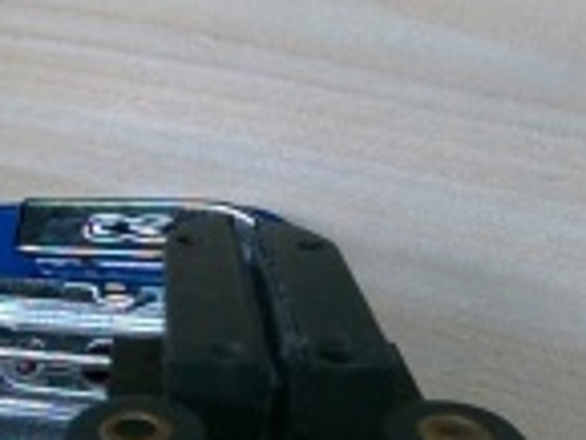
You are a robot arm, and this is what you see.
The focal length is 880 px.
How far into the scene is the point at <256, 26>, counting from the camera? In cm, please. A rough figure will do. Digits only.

16

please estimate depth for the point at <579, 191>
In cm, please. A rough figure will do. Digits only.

14

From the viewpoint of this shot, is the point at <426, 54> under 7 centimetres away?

no

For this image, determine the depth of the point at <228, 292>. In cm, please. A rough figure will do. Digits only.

9

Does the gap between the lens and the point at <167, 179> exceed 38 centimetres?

no

